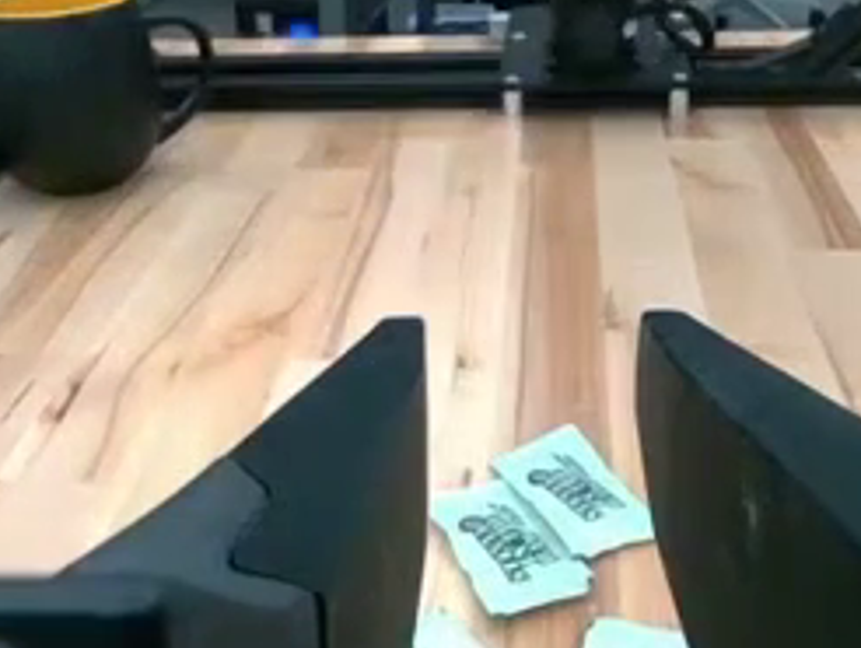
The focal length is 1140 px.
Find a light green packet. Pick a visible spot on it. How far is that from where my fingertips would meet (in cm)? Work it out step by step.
Where the fingertips would meet: at (544, 367), depth: about 11.0 cm
Light green packet: at (526, 576), depth: about 34.0 cm
Ahead = object depth - fingertip depth = 34.0 - 11.0 = 23.0 cm
Right of the fingertips: about 1.6 cm
Down from the fingertips: about 10.3 cm
Straight-line distance = sqrt(ahead^2 + right^2 + down^2) = sqrt(23.0^2 + 1.6^2 + 10.3^2) = 25.3 cm
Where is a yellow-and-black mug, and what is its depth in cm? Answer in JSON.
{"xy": [75, 120], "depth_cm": 62.0}
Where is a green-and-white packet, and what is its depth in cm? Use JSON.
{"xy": [558, 474], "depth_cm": 38.6}
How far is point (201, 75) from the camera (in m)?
0.751
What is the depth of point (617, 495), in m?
0.374
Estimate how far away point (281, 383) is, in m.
0.451
